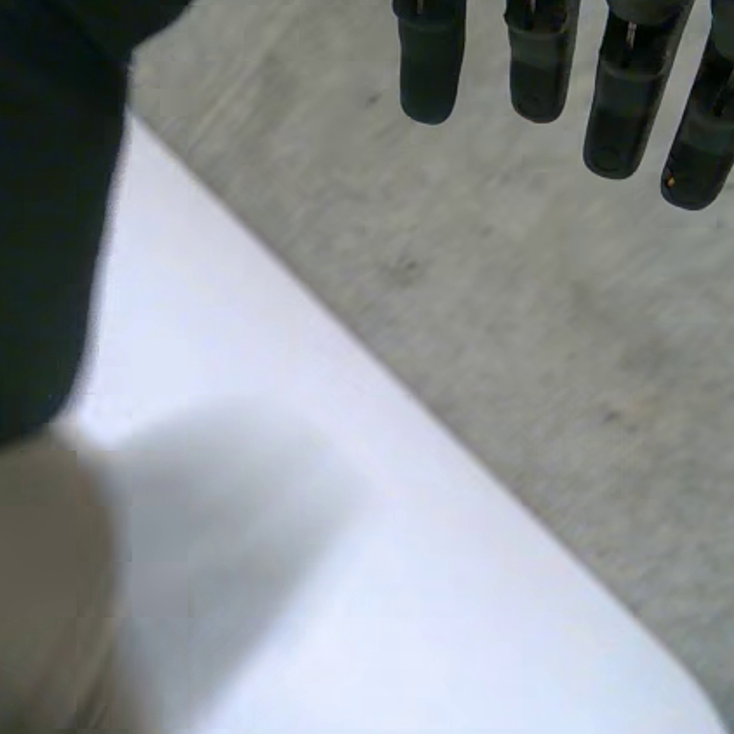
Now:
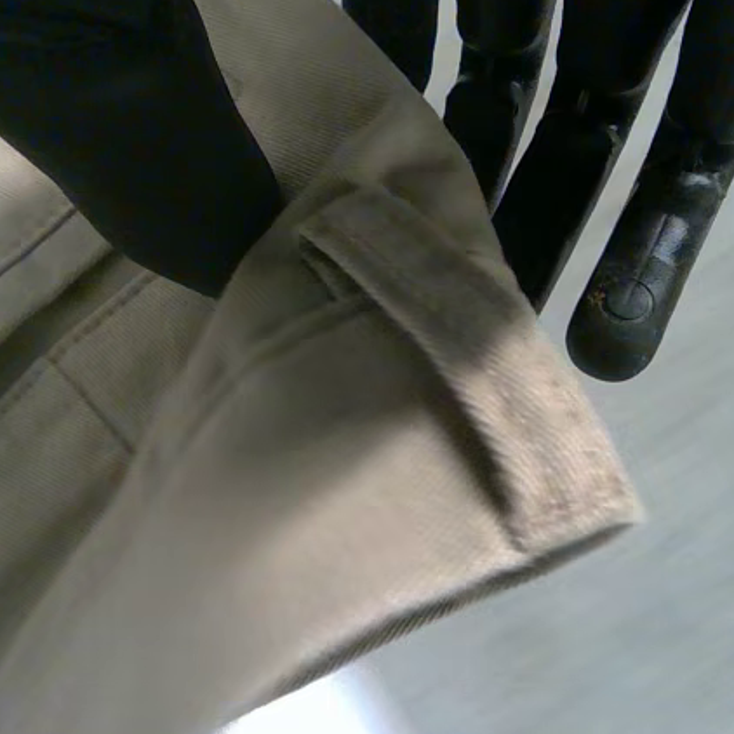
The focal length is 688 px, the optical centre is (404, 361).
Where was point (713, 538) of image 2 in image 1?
out of view
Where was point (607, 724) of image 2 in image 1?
out of view
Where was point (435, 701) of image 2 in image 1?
[607, 398]
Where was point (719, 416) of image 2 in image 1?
out of view
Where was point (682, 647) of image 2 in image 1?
out of view
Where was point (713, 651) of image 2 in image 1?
out of view
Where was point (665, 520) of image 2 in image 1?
out of view
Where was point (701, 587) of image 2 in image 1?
out of view
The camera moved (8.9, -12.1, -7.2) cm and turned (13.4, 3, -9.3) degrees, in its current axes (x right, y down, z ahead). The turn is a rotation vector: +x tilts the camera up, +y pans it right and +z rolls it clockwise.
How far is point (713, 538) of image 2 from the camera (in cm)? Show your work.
In image 1: out of view, so can't triangulate
Depth ≈ 56.7 cm
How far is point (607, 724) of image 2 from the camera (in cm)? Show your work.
In image 1: out of view, so can't triangulate
Depth ≈ 57.3 cm
